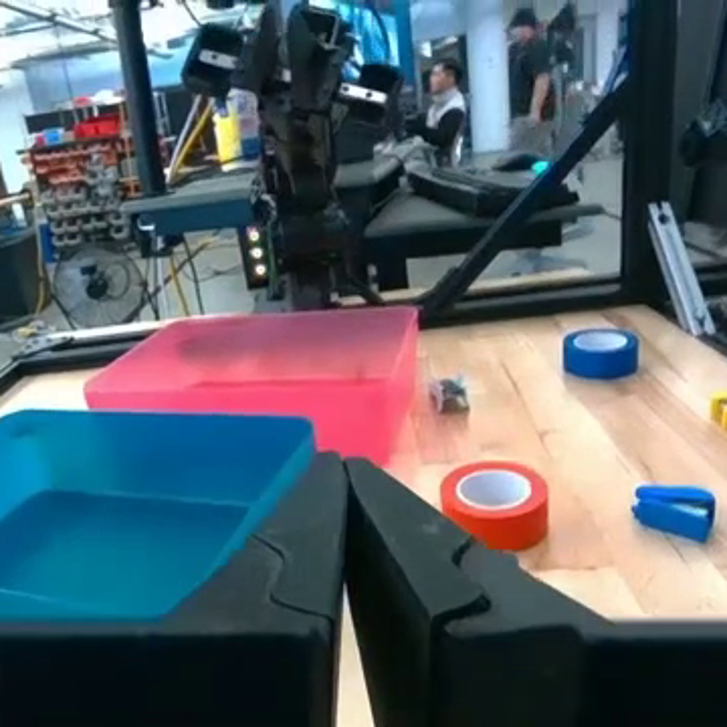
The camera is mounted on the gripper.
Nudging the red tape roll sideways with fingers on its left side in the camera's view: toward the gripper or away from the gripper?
away from the gripper

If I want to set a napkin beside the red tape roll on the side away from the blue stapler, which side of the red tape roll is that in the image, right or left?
left

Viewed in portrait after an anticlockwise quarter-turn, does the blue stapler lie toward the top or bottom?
top

